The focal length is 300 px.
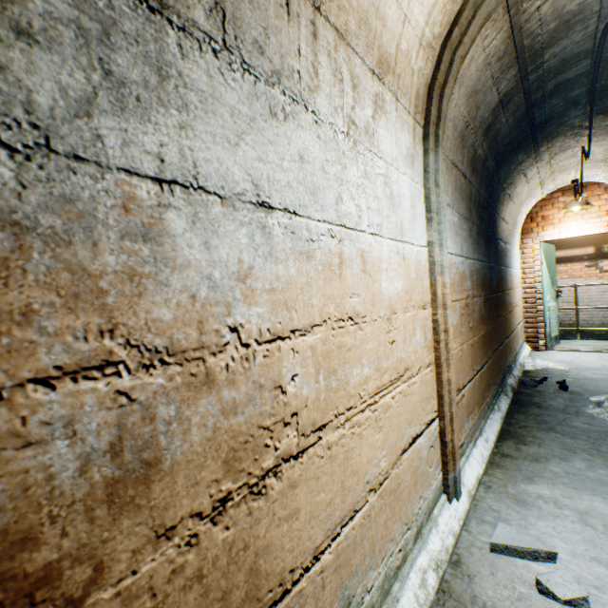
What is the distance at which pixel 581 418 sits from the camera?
2.96 metres

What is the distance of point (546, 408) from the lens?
3.26m

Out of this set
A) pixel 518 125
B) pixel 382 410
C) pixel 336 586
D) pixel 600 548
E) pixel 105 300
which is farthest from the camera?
pixel 518 125

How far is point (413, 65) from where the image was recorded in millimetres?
1519

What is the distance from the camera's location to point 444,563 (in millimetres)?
1462

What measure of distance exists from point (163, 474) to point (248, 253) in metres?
0.48

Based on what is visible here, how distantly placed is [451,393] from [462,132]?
74.2 inches

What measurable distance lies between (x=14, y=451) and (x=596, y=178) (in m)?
7.46

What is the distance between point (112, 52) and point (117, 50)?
0.04 feet

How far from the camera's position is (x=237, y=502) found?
678 millimetres

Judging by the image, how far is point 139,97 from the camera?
552mm

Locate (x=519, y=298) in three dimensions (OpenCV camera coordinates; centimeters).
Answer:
(400, -10, 565)

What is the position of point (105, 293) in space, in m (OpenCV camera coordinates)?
(-0.32, -0.02, 0.50)

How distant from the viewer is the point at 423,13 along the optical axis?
1.43m

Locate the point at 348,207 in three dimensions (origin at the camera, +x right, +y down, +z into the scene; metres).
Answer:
(0.16, -0.35, 1.10)

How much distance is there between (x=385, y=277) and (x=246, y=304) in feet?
2.52

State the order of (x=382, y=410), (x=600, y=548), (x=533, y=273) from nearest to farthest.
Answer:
1. (x=382, y=410)
2. (x=600, y=548)
3. (x=533, y=273)

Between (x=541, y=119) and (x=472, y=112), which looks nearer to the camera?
(x=472, y=112)

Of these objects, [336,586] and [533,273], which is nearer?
[336,586]

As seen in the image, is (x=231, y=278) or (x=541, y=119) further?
(x=541, y=119)

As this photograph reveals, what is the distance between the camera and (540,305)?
19.2 ft

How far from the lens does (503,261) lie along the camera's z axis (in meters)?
4.25

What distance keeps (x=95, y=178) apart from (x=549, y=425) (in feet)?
12.5
